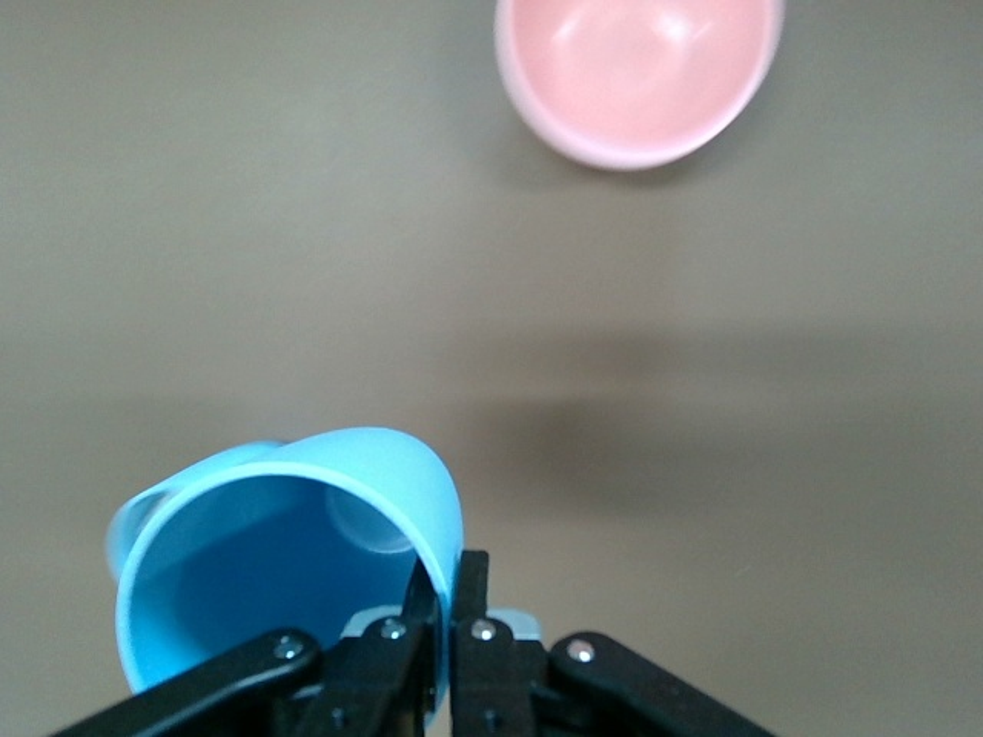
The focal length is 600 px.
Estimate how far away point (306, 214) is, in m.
0.37
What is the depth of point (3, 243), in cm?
38.4
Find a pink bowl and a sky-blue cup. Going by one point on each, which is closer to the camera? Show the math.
Pink bowl: pixel (625, 83), depth: about 33.6 cm
Sky-blue cup: pixel (304, 533), depth: about 20.1 cm
Comparison: 20.1 < 33.6
Answer: sky-blue cup
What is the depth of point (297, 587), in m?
0.19
